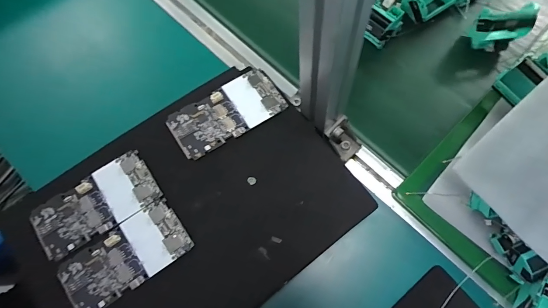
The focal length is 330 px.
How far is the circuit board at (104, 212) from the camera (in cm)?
35.9
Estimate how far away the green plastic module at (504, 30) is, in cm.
45.7
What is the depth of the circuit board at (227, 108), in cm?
39.1
